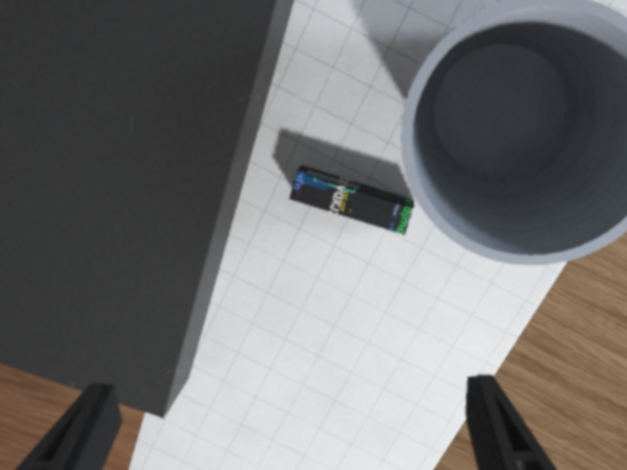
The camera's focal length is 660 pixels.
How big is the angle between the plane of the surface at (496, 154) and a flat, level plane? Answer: 0 deg
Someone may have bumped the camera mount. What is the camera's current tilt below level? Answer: 72 deg
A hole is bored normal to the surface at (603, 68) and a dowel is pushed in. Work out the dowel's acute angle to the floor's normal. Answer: 83 deg
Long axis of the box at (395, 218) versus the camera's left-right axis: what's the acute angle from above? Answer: 16 deg
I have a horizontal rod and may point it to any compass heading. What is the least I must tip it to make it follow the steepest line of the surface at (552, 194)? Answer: 81 deg
